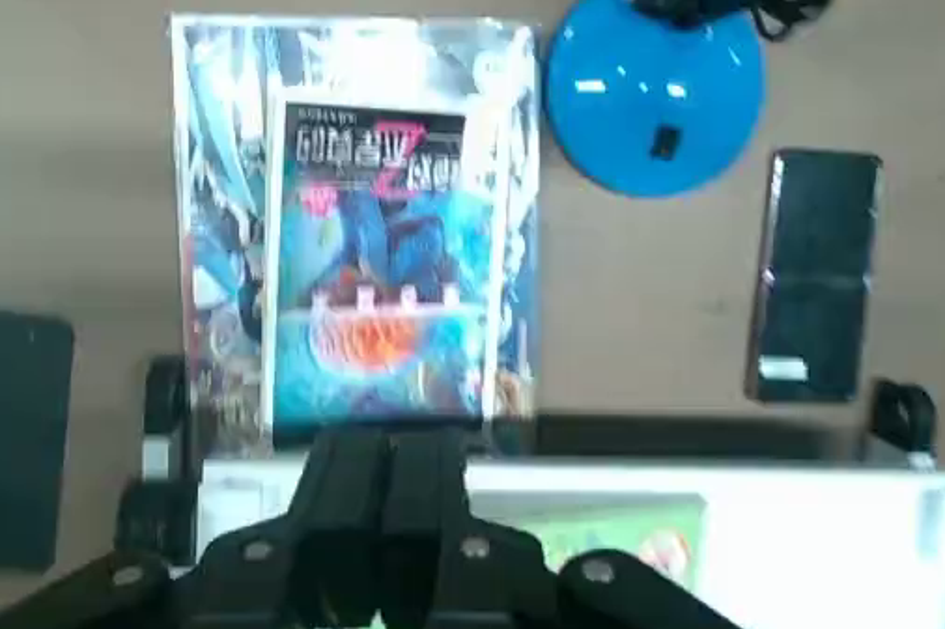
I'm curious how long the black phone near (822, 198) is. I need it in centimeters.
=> 16.4cm or so.
